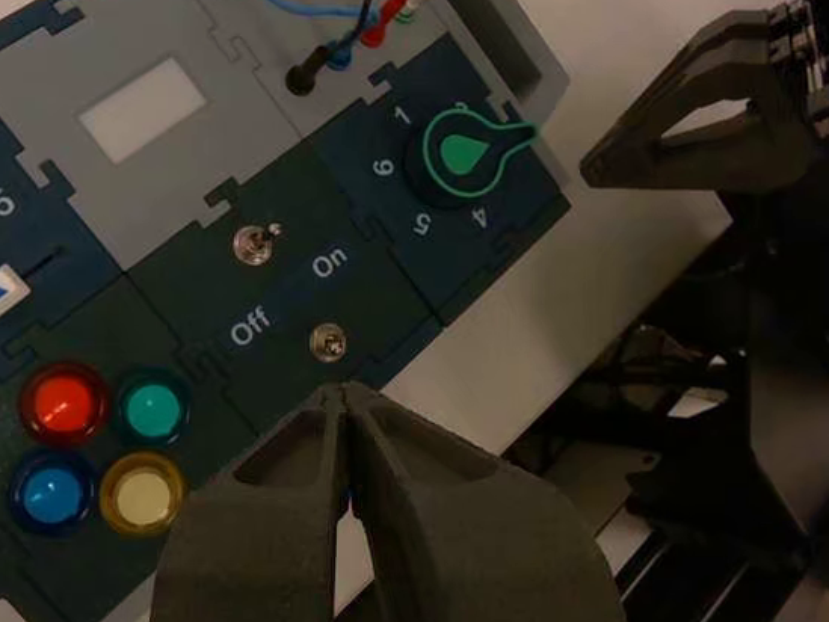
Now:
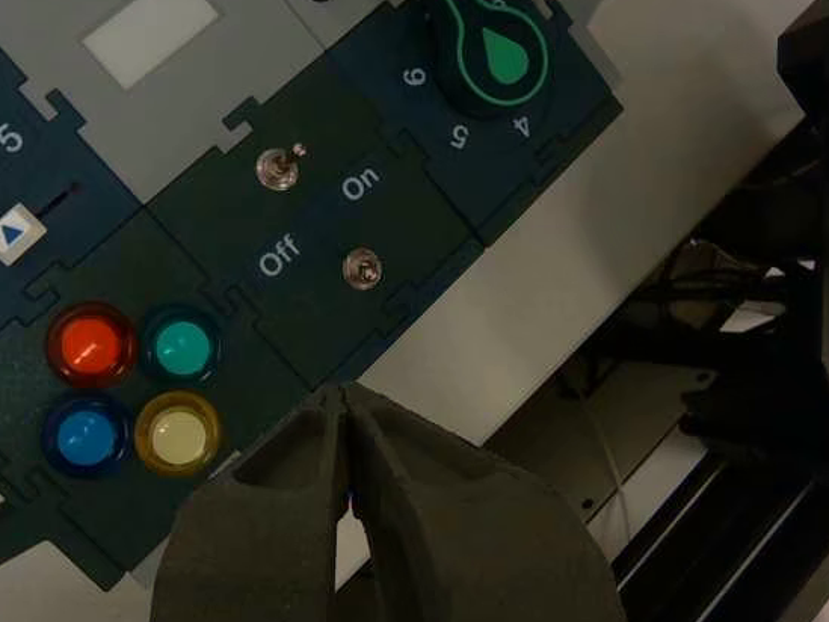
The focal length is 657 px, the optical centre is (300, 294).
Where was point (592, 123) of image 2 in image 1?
[543, 217]
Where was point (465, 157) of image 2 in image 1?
[427, 243]
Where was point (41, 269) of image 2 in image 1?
[22, 328]
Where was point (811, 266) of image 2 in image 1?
[744, 356]
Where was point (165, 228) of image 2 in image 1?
[143, 294]
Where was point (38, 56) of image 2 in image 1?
[36, 129]
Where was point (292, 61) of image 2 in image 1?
[271, 147]
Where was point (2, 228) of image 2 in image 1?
out of view
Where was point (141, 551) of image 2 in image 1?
[97, 614]
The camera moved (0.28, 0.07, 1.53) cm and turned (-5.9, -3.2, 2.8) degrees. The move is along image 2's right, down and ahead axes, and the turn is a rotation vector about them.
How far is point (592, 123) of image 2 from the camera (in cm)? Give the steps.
Same point in image 1: (543, 217)
Lens distortion: small
With the camera's turn undone = (543, 217) rotated by (5.9, 3.2, -2.8) degrees = (585, 131)
Parallax in y = 131 - 123 = 8 px, too small to triangulate
Depth ≈ 30.3 cm
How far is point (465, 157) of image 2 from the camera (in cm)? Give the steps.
Same point in image 1: (427, 243)
Lens distortion: small
With the camera's turn undone = (427, 243) rotated by (5.9, 3.2, -2.8) degrees = (463, 166)
Parallax in y = 166 - 157 = 9 px, too small to triangulate
Depth ≈ 28.6 cm
